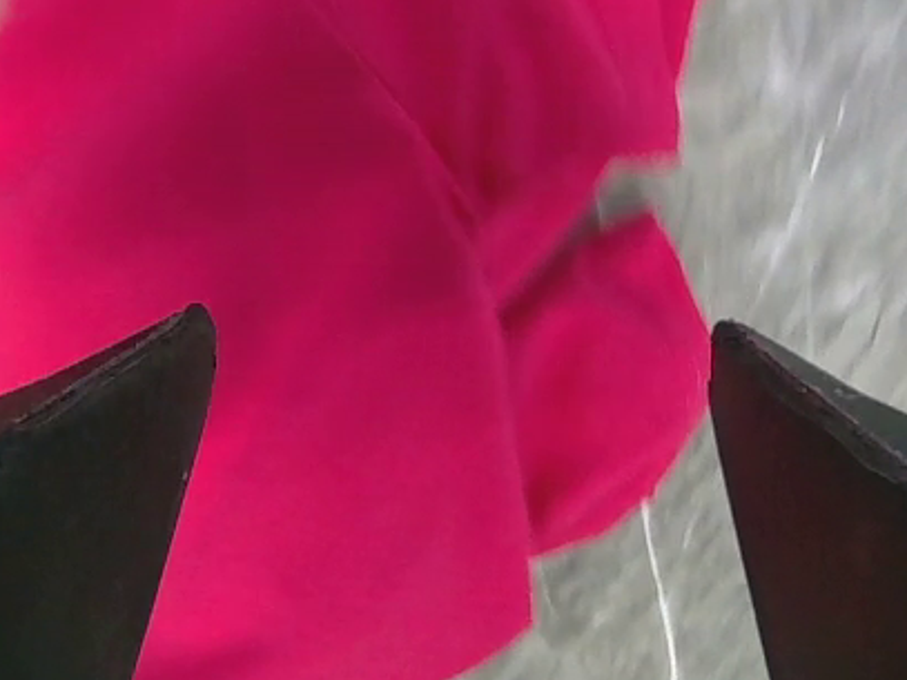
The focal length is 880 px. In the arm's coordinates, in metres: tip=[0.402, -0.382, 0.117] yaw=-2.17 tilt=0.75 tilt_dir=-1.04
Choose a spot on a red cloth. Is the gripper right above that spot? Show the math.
Red cloth: pixel (346, 5)
Where the gripper would land: (392, 272)
Offset right in the picture ≈ -0.005 m
Offset up in the picture ≈ 0.057 m
Picture right, in the arm's axes = (cos(yaw), sin(yaw)) = (cos(-2.17), sin(-2.17)) = (-0.564, -0.826)
Picture up, in the arm's axes = (-sin(yaw), cos(yaw)) = (0.826, -0.564)
Move = offset right × picture right + offset up × picture up = -0.005 × (-0.564, -0.826) + 0.057 × (0.826, -0.564) = (0.050, -0.028) m
New position = tip + move = (0.402, -0.382) + (0.050, -0.028) = (0.452, -0.410) m
Length of the move = √(0.050² + (-0.028)²) = 0.057 m
Lined up (within 0.02 m)? 0.057 ≥ 0.02, so no
